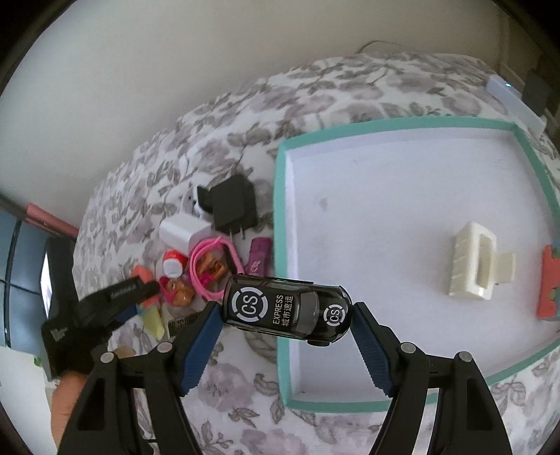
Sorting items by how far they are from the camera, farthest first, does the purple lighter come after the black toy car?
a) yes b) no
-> b) no
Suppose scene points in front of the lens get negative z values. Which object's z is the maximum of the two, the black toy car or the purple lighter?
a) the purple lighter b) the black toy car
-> b) the black toy car
